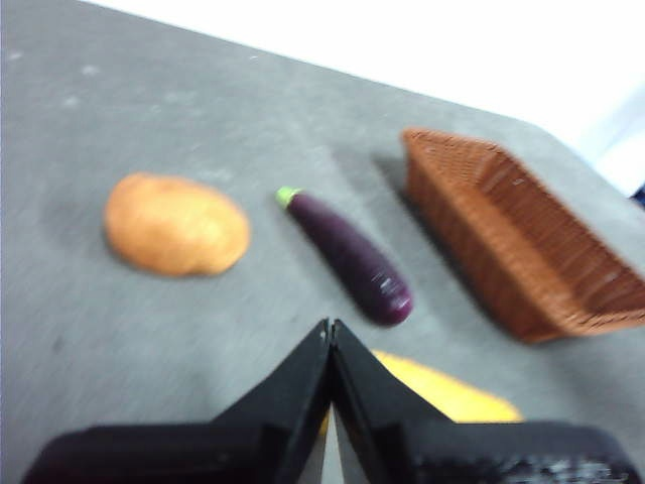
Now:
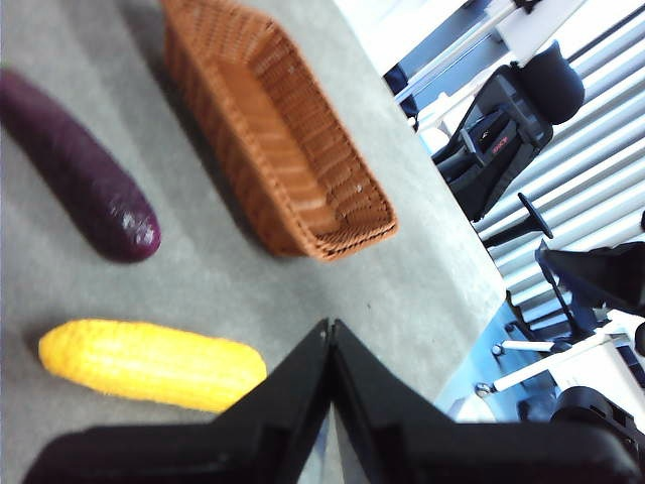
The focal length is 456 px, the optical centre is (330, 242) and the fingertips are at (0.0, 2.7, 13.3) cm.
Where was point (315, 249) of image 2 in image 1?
[564, 318]
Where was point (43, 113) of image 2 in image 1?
[328, 217]
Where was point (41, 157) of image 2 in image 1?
[326, 246]
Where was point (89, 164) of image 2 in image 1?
[358, 247]
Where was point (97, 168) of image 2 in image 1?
[363, 249]
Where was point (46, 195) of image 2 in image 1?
[329, 275]
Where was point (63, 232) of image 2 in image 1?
[340, 301]
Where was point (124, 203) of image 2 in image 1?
[383, 272]
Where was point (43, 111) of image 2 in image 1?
[328, 216]
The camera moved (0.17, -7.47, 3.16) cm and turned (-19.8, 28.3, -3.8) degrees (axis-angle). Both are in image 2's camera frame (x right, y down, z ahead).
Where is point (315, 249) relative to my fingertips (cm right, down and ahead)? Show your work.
Same point in image 1: (564, 318)
Lens distortion: small
With the camera's turn undone = (564, 318) rotated by (19.8, -28.3, 3.8) degrees = (319, 163)
Parallax in y = 163 - 249 = -86 px
Pixels from centre = 163 - 242 = -79 px
Depth = (focal length * move down - pixels from centre * move ahead) / parallax = (456 * (-7.47) - (-79) * 3.16) / (-86) = (-3406.32 - (-249.64)) / (-86) = -3156.68 / (-86) = 36.7 cm
Right of the camera = (x - centre x) * depth / focal length = (315 - 330) * 36.7 / 456 = -1.2 cm
Down from the camera = (y - centre y) * depth / focal length = (249 - 242) * 36.7 / 456 = 0.6 cm
From the fingertips = (right, down, depth) - fingertips = (-1.2, 0.6, 36.7) - (0.0, 2.7, 13.3) = (-1.2, -2.1, 23.4) cm
If I closed now, would that point be between the fingertips? no
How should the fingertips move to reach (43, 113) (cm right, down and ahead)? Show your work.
Same point in image 1: (328, 217)
Lens distortion: small
With the camera's turn undone = (328, 217) rotated by (19.8, -28.3, 3.8) degrees = (76, 20)
Parallax in y = 20 - 113 = -93 px
Pixels from centre = 20 - 242 = -222 px
Depth = (focal length * move down - pixels from centre * move ahead) / parallax = (456 * (-7.47) - (-222) * 3.16) / (-93) = (-3406.32 - (-701.52)) / (-93) = -2704.8 / (-93) = 29.1 cm
Right of the camera ~ -18.1 cm
Down from the camera ~ -8.2 cm
From the fingertips = (right, down, depth) - fingertips = (-18.1, -8.2, 29.1) - (0.0, 2.7, 13.3) = (-18.1, -10.9, 15.8) cm
If I closed now, would that point be between the fingertips? no
